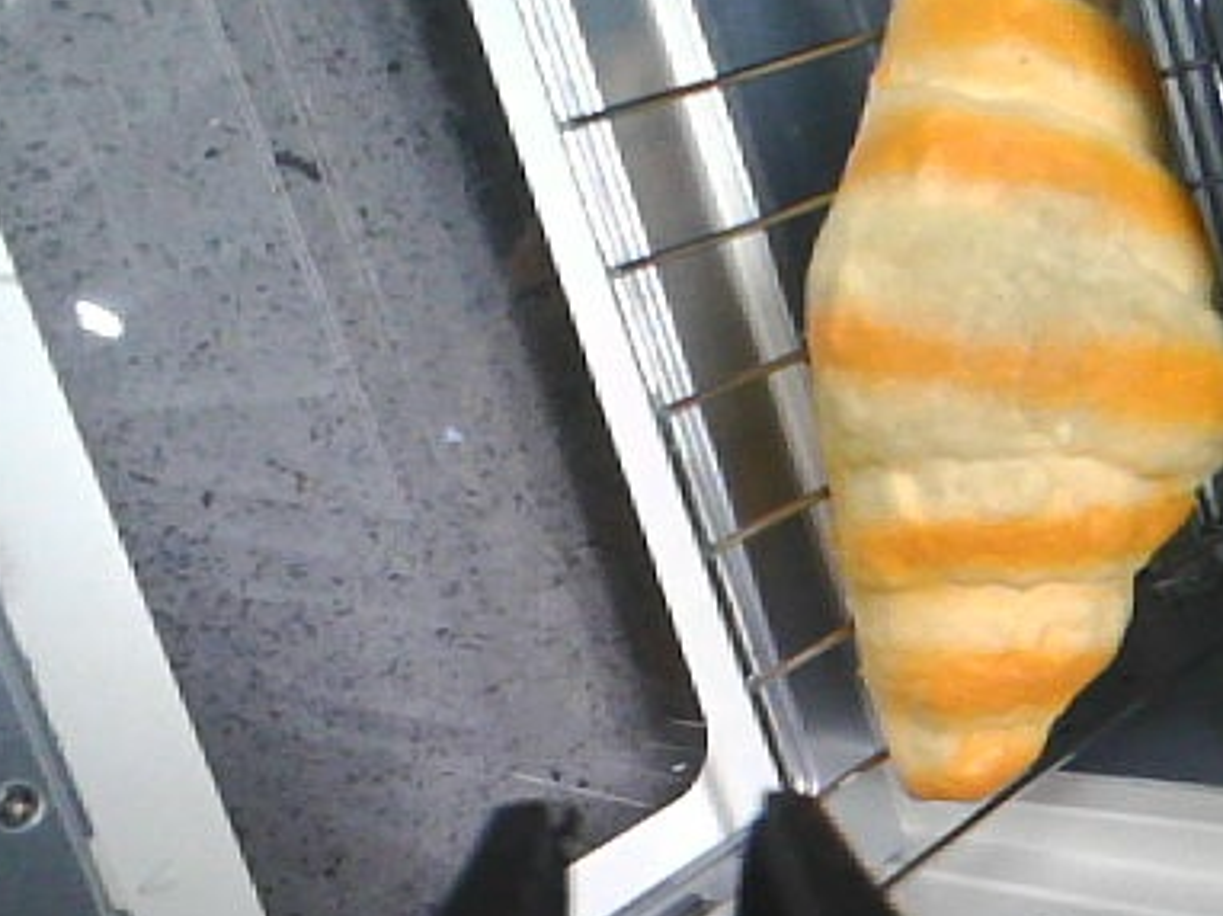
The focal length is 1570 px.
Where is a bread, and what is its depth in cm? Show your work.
Pixel: (1032, 389)
Edge pixels: (811, 366), (1210, 276)
Span in the image = sqrt((1210 - 811)^2 + (366 - 276)^2) = 409 px
Real span ≈ 6.3 cm
Distance = focal length * real span / span in the image = 1570 * 6.3 / 409 = 24.2 cm
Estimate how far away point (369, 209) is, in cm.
29.7
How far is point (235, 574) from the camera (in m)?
0.28
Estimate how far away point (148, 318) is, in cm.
26.9
